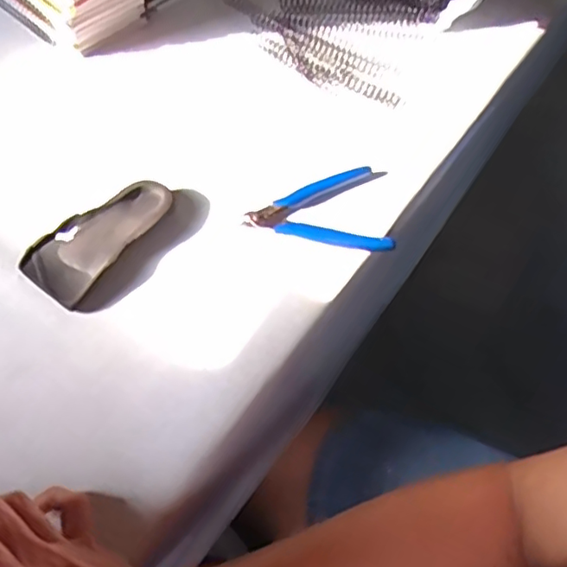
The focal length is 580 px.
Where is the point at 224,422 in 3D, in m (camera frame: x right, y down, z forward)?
(-0.038, 0.089, 0.374)

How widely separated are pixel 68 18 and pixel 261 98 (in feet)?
0.62

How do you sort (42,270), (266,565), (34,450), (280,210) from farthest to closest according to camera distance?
(280,210)
(42,270)
(34,450)
(266,565)

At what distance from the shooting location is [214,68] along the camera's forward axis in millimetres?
577

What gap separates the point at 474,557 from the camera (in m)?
0.31

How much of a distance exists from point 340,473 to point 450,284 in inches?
36.98

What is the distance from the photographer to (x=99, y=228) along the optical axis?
0.44 metres

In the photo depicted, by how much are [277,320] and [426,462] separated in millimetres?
199

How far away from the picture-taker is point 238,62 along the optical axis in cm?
57.3

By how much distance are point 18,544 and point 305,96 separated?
1.450 feet

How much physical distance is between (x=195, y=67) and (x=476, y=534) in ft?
1.56

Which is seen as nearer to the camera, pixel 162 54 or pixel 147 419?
pixel 147 419

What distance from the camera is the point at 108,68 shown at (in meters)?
0.56

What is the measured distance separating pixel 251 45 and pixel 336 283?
28.1 centimetres

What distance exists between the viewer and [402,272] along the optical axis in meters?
0.90

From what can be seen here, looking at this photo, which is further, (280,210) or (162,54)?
(162,54)

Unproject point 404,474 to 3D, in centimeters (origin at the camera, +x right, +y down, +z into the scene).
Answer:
(10.2, 16.2, 49.6)

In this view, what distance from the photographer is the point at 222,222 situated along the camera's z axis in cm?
45.3

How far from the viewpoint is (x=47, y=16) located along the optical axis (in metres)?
0.53

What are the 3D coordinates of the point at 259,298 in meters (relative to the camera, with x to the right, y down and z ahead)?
(-0.017, 0.011, 0.428)

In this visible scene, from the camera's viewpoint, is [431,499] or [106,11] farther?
[106,11]

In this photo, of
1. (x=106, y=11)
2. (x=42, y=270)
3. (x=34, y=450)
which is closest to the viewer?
(x=34, y=450)

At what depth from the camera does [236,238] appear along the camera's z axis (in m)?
0.45
